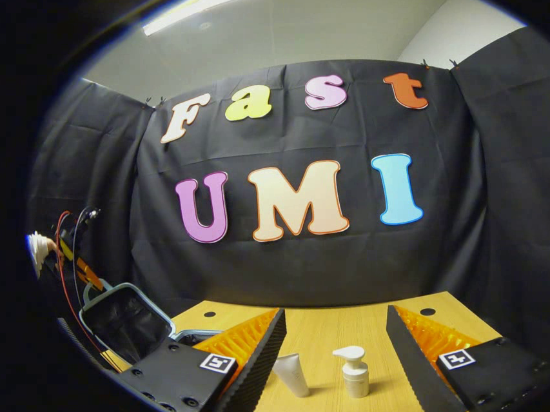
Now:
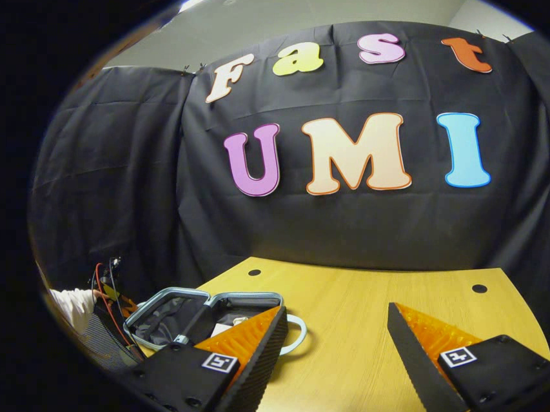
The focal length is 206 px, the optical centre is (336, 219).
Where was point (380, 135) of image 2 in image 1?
[318, 182]
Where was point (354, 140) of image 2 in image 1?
[295, 189]
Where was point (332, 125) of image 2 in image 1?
[276, 174]
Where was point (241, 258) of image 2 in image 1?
[195, 301]
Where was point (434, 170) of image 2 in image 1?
[370, 211]
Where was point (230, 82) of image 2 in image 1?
[185, 124]
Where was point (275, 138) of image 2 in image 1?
[223, 187]
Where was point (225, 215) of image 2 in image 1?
[178, 259]
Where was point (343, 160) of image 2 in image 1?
[286, 208]
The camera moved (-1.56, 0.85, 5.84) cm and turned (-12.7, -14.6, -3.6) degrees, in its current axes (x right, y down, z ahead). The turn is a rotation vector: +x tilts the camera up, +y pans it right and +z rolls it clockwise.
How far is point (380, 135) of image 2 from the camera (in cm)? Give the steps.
Match in image 1: (318, 182)
Lens distortion: too large to triangulate
Depth by eye ≈ 66.7 cm
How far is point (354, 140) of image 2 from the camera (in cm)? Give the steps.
Match in image 1: (295, 189)
Lens distortion: too large to triangulate
Depth by eye ≈ 69.4 cm
